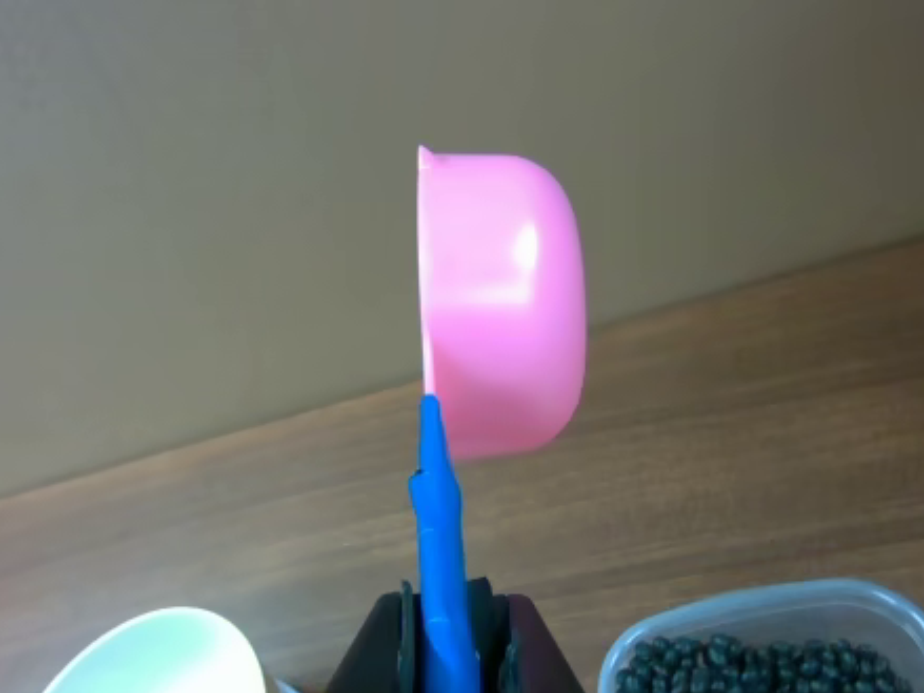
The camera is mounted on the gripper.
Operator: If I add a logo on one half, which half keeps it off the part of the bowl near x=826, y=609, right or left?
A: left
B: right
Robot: A
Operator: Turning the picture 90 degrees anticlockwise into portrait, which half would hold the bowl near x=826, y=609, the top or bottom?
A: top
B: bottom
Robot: A
